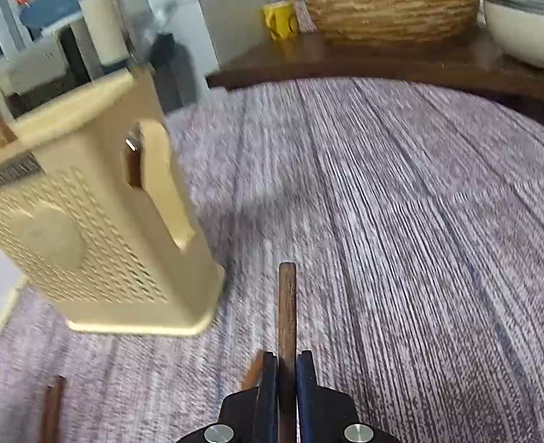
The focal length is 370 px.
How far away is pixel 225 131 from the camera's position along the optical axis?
1.538 feet

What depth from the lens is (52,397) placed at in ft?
0.67

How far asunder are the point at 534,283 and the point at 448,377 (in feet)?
0.30

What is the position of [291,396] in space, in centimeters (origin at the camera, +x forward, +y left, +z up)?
(10.7, -0.6, -5.6)

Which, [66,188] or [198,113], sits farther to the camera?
[198,113]

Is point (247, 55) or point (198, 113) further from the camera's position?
point (247, 55)

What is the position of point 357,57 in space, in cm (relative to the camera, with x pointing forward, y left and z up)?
(63.4, -15.6, 31.5)

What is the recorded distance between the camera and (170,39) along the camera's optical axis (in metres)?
0.78

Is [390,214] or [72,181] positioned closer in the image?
[72,181]

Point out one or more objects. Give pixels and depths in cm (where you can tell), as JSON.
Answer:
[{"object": "woven bowl", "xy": [395, 8], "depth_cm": 54.5}, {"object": "brown chopstick", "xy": [286, 309]}, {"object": "purple striped tablecloth", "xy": [464, 273], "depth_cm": 21.2}, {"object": "yellow mug", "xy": [280, 20], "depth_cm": 91.0}]

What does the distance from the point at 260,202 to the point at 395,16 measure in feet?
1.58

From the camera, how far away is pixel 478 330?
0.589 feet

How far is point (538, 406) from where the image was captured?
132 mm

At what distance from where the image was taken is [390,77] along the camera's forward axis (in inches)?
23.30

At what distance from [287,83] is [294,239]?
1.251 feet

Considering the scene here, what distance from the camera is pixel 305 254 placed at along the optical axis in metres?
0.26

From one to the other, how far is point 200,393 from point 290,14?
3.240 ft

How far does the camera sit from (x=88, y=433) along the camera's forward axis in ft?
0.59
